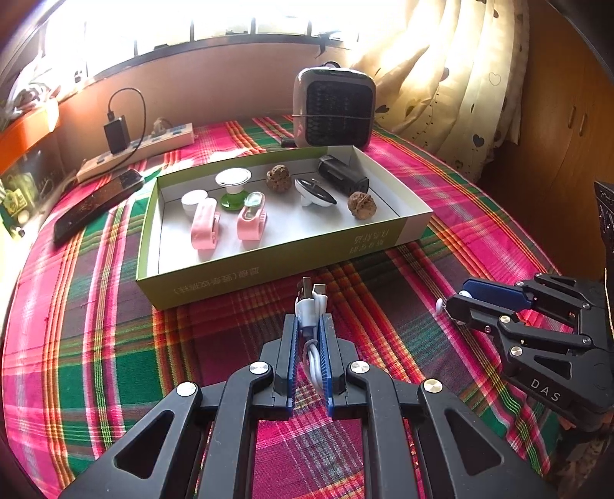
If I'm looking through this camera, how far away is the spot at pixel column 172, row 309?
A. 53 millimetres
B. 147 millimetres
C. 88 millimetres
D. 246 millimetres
B
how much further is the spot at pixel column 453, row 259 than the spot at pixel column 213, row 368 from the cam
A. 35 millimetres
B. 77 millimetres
B
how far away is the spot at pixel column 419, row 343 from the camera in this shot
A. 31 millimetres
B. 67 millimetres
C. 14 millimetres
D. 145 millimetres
D
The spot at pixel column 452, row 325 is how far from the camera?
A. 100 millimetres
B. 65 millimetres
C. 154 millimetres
C
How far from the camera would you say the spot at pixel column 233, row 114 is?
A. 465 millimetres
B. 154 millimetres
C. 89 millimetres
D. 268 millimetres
A
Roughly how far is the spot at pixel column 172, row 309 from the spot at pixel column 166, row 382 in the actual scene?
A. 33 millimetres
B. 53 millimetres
B
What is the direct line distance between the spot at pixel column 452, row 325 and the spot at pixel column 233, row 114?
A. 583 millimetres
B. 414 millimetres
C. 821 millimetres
A
